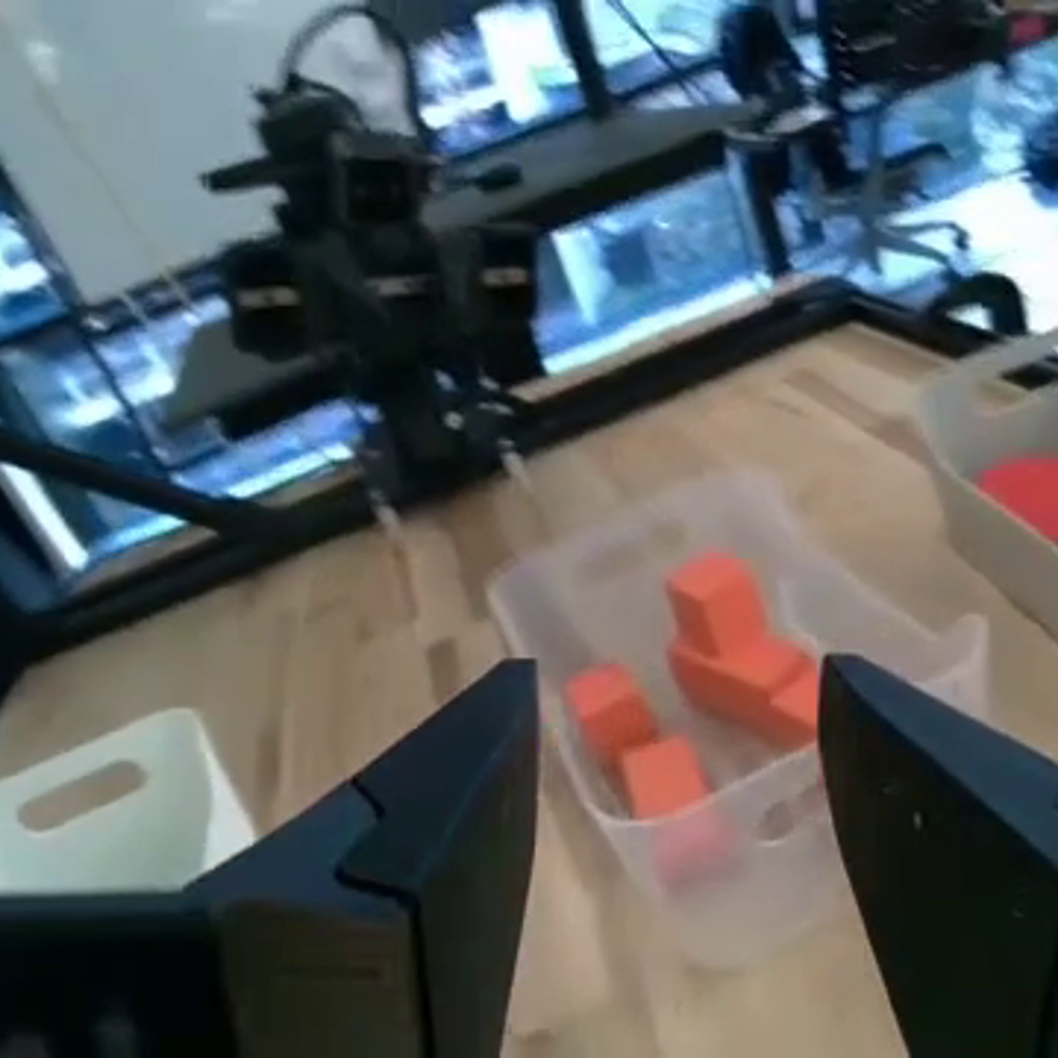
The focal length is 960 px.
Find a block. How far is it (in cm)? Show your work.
Location: (715, 598)
Endpoints: (704, 553), (728, 647)
Size in pixels = √((728 − 704)² + (647 − 553)²) = 97 px
Real size ≈ 4.1 cm
Distance from the camera = focal length × real size ÷ size in pixels = 960 × 4.1 ÷ 97 = 40.6 cm
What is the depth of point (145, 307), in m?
3.39
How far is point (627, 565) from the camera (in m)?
0.46
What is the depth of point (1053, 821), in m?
0.07
